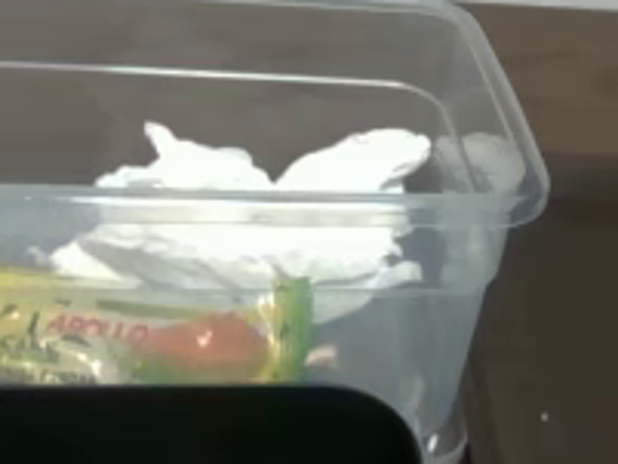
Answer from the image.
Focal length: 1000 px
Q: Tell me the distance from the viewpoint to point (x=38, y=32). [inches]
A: around 13.9 in
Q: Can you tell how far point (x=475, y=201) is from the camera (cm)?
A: around 25.3 cm
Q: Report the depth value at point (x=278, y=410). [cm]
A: around 28.1 cm
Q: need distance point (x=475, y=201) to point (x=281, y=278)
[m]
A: around 0.054 m
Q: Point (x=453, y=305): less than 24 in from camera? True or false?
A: true
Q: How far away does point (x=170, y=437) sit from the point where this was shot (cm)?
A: around 28.2 cm
